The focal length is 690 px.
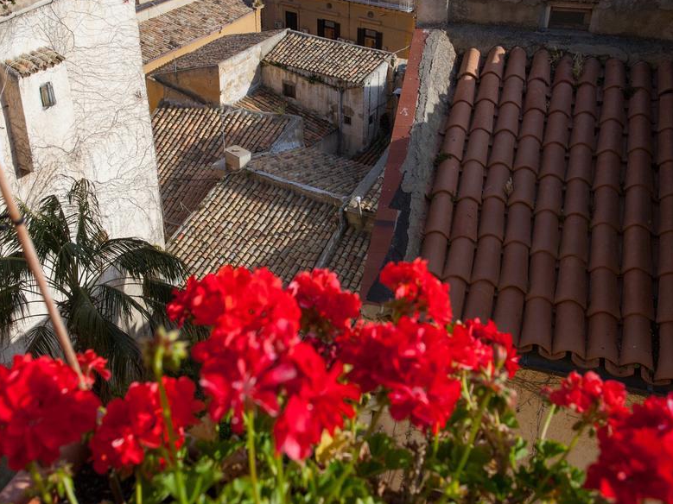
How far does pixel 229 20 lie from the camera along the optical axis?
2603cm

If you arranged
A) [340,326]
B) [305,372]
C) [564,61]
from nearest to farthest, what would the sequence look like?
[305,372]
[340,326]
[564,61]

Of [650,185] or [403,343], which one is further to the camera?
[650,185]

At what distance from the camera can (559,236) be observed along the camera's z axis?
5305 millimetres

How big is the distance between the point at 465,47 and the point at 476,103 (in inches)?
33.8

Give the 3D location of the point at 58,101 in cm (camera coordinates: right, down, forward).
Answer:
(-375, -203, 933)

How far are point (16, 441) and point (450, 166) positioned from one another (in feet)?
13.9

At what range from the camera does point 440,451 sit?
9.28ft

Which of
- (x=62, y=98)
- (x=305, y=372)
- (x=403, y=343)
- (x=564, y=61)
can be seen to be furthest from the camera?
(x=62, y=98)

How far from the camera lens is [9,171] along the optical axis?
8.80 m

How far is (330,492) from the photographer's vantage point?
8.02 ft

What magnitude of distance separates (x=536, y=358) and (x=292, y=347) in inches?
125

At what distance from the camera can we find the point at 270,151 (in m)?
18.4

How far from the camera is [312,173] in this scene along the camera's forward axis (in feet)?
53.8

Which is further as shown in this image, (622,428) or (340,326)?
(340,326)

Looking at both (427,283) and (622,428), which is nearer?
(622,428)

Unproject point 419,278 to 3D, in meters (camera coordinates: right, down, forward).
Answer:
(0.33, 0.11, 2.73)

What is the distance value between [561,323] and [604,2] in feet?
11.7

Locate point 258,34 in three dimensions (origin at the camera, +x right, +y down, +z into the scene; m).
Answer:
(-2.74, -7.66, 24.14)

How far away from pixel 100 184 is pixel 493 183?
23.8 feet

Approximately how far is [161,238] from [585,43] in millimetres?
8793

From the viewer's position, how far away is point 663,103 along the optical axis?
238 inches

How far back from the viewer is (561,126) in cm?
601
